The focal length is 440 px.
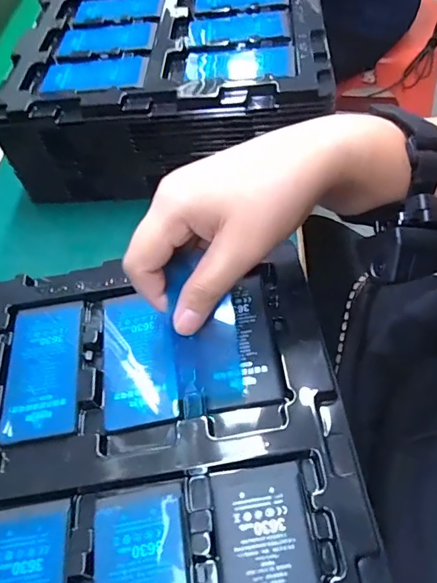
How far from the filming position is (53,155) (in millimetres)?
382

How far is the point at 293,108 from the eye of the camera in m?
0.332

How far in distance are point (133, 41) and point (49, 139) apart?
118 millimetres

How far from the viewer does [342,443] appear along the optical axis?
0.764 feet

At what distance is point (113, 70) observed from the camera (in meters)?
0.374

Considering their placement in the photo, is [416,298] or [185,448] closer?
[185,448]

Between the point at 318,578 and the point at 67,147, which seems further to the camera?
the point at 67,147

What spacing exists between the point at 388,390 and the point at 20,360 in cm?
30.4

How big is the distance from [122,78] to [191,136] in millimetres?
76

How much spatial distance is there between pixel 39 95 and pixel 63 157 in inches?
1.96

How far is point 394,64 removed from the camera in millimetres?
995

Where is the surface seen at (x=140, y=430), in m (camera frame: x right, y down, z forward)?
(-0.043, 0.076, 0.247)

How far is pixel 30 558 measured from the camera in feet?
0.716

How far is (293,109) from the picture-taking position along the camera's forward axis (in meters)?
0.333

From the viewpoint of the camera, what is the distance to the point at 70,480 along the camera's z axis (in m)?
0.233

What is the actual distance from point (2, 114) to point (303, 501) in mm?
350

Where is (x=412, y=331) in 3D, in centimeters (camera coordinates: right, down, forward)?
(18.2, 3.7, 41.0)

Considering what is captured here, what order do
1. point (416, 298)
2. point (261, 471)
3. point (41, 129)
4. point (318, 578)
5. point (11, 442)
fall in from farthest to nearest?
point (416, 298) → point (41, 129) → point (11, 442) → point (261, 471) → point (318, 578)

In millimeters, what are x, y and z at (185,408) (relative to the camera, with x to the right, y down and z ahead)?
(-18, 65, 250)

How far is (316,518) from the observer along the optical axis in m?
0.211

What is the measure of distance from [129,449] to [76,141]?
0.253 metres

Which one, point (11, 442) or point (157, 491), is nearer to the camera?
point (157, 491)

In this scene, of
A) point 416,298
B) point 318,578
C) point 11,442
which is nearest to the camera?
point 318,578
